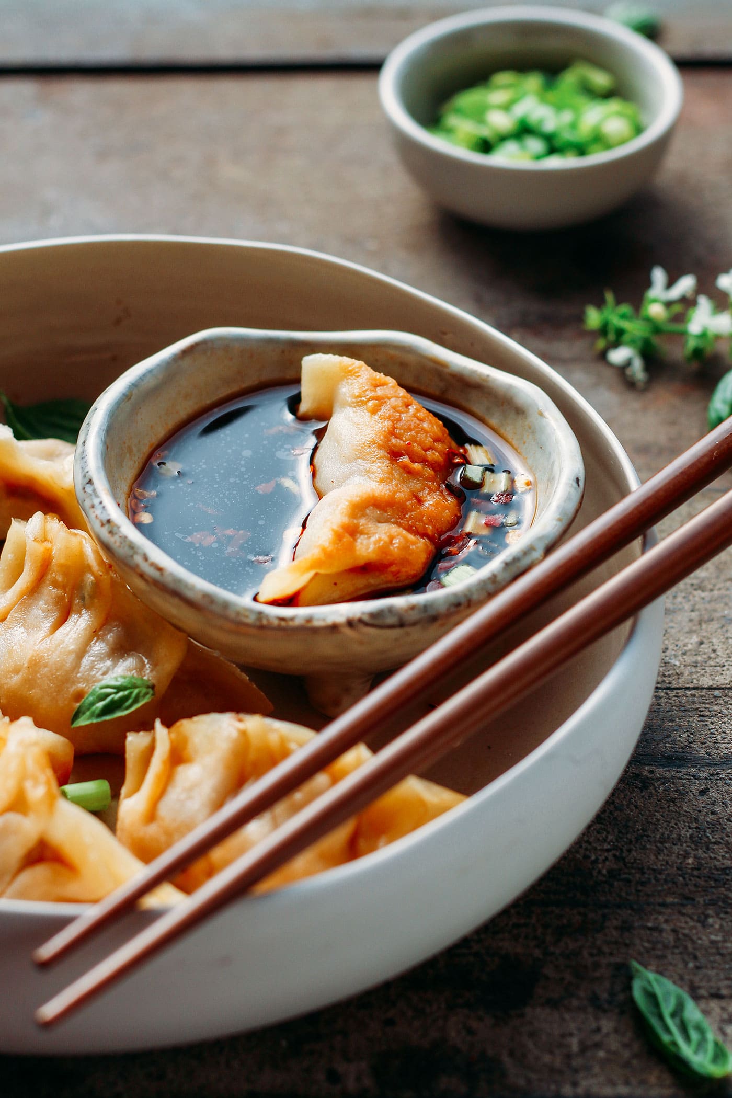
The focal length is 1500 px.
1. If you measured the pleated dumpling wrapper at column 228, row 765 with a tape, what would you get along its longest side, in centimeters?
6.8 cm
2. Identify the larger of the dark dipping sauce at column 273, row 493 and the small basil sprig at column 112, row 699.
the dark dipping sauce
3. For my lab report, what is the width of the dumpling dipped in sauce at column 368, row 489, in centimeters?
3.4 cm
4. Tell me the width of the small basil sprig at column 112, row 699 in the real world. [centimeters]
0.9 cm
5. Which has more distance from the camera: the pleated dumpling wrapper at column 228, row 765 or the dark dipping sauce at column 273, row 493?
the dark dipping sauce
